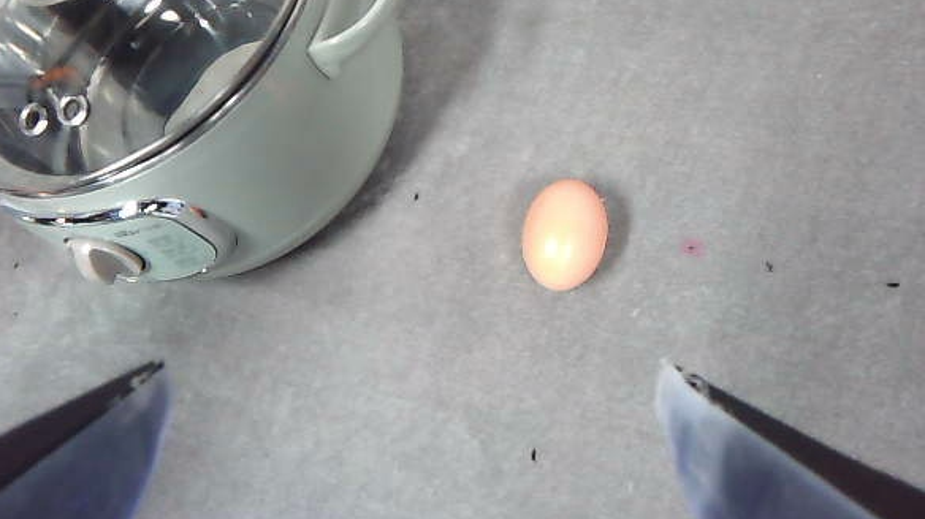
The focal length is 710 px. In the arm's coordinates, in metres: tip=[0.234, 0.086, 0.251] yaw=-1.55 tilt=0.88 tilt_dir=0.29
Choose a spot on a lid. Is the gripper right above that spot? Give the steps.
Lid: pixel (72, 70)
Spot straight below the gripper: (573, 516)
Offset right in the picture ≈ -0.279 m
Offset up in the picture ≈ 0.256 m
Picture right, in the arm's axes = (cos(yaw), sin(yaw)) = (cos(-1.55), sin(-1.55)) = (0.021, -1.000)
Picture up, in the arm's axes = (-sin(yaw), cos(yaw)) = (1.000, 0.021)
Move = offset right × picture right + offset up × picture up = -0.279 × (0.021, -1.000) + 0.256 × (1.000, 0.021) = (0.250, 0.284) m
Target = tip + move = (0.234, 0.086) + (0.250, 0.284) = (0.484, 0.370) m
Length of the move = √(0.250² + 0.284²) = 0.378 m
Lined up (within 0.02 m)? 0.378 ≥ 0.02, so no
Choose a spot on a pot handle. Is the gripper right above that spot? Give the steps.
Pot handle: pixel (331, 48)
Spot straight below the gripper: (573, 516)
Offset right in the picture ≈ -0.083 m
Offset up in the picture ≈ 0.195 m
Picture right, in the arm's axes = (cos(yaw), sin(yaw)) = (cos(-1.55), sin(-1.55)) = (0.021, -1.000)
Picture up, in the arm's axes = (-sin(yaw), cos(yaw)) = (1.000, 0.021)
Move = offset right × picture right + offset up × picture up = -0.083 × (0.021, -1.000) + 0.195 × (1.000, 0.021) = (0.193, 0.087) m
Target = tip + move = (0.234, 0.086) + (0.193, 0.087) = (0.427, 0.173) m
Length of the move = √(0.193² + 0.087²) = 0.212 m
Lined up (within 0.02 m)? 0.212 ≥ 0.02, so no
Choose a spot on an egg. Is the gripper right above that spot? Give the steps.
Egg: pixel (567, 220)
Spot straight below the gripper: (573, 516)
Offset right in the picture ≈ 0.013 m
Offset up in the picture ≈ 0.134 m
Picture right, in the arm's axes = (cos(yaw), sin(yaw)) = (cos(-1.55), sin(-1.55)) = (0.021, -1.000)
Picture up, in the arm's axes = (-sin(yaw), cos(yaw)) = (1.000, 0.021)
Move = offset right × picture right + offset up × picture up = 0.013 × (0.021, -1.000) + 0.134 × (1.000, 0.021) = (0.134, -0.010) m
Target = tip + move = (0.234, 0.086) + (0.134, -0.010) = (0.368, 0.076) m
Length of the move = √(0.134² + (-0.010)²) = 0.134 m
Lined up (within 0.02 m)? 0.134 ≥ 0.02, so no
